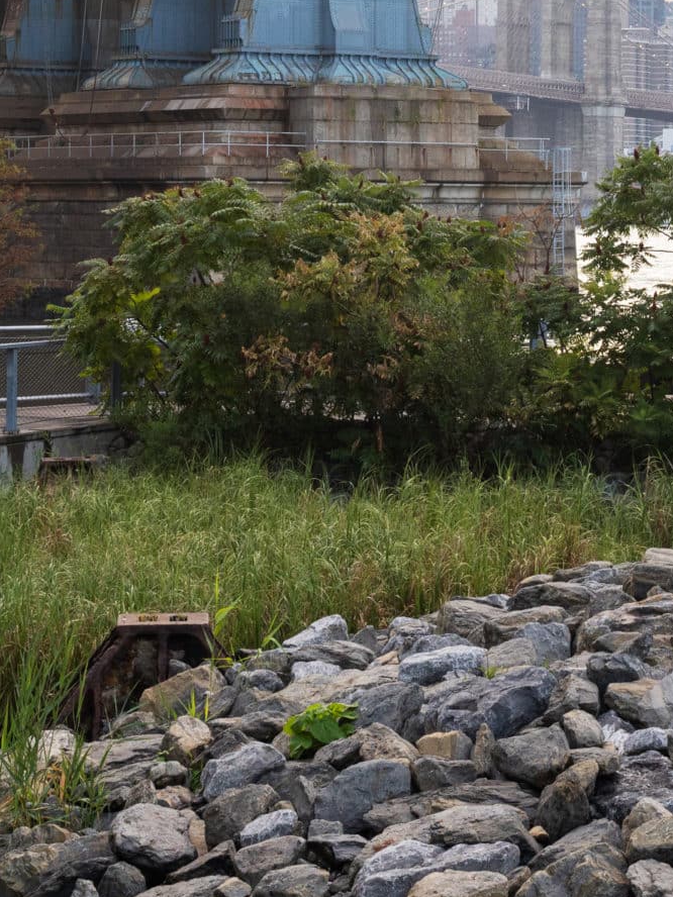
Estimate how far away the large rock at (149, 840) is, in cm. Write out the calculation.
Edge pixels: (112, 842), (196, 842)
Physical span ≈ 33.0 cm
Span in pixels = 196 - 112 = 84 px
Focal length ≈ 2360 px
Distance = focal length × physical span / span in pixels = 2360 × 33.0 / 84 = 927.1 cm
